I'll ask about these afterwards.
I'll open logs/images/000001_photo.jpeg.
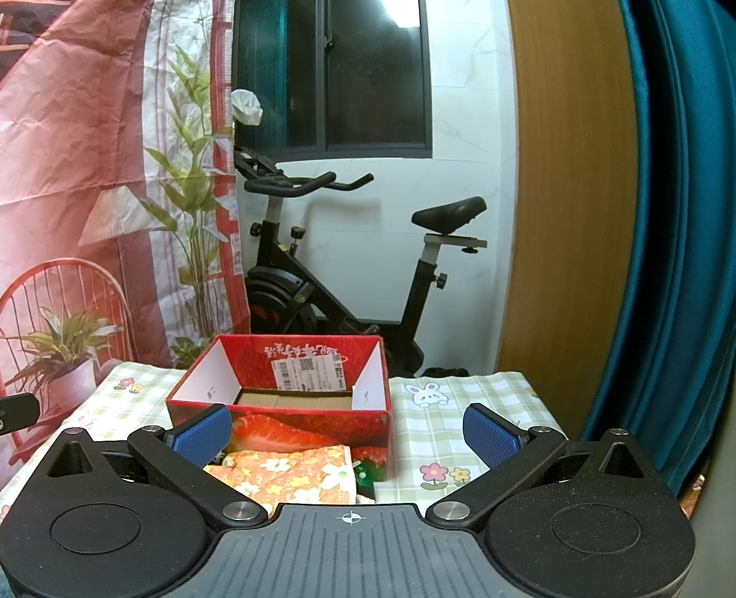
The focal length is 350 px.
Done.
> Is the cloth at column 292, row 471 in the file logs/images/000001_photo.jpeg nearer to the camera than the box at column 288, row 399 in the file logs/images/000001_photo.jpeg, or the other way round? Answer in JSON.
{"result": "cloth"}
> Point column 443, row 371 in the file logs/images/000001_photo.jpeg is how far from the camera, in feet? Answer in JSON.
{"result_ft": 5.0}
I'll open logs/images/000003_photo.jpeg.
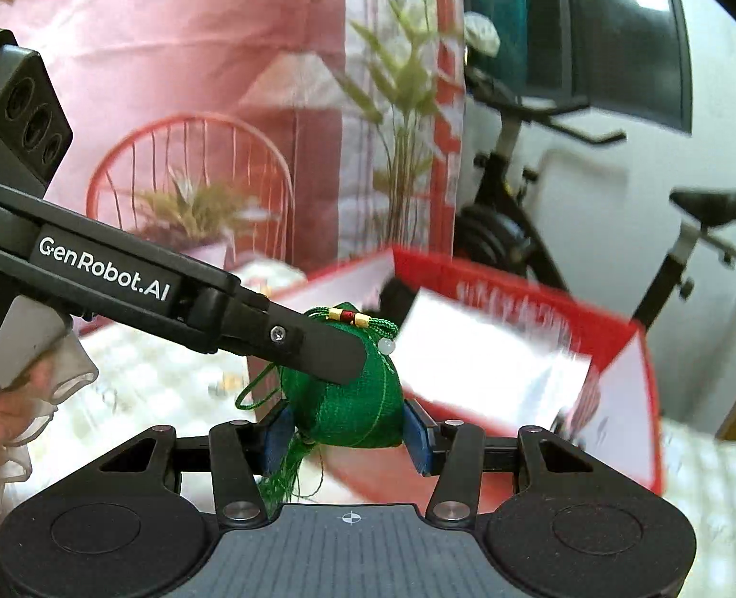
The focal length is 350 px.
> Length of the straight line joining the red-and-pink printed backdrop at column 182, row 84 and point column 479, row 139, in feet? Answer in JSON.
{"result_ft": 3.2}
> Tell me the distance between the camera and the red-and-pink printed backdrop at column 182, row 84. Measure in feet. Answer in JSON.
{"result_ft": 1.5}
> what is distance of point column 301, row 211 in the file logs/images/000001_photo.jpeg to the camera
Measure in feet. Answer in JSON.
{"result_ft": 5.0}
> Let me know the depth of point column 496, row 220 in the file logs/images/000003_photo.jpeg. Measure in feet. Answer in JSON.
{"result_ft": 3.3}
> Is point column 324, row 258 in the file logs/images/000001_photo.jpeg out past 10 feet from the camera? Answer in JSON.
{"result": false}
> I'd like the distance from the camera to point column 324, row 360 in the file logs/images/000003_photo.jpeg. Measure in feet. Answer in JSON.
{"result_ft": 0.4}
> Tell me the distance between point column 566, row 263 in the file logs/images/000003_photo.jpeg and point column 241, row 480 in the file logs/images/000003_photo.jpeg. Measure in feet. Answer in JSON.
{"result_ft": 4.2}
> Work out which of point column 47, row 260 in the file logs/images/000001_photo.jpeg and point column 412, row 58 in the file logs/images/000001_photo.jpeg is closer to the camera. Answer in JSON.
{"result": "point column 47, row 260 in the file logs/images/000001_photo.jpeg"}
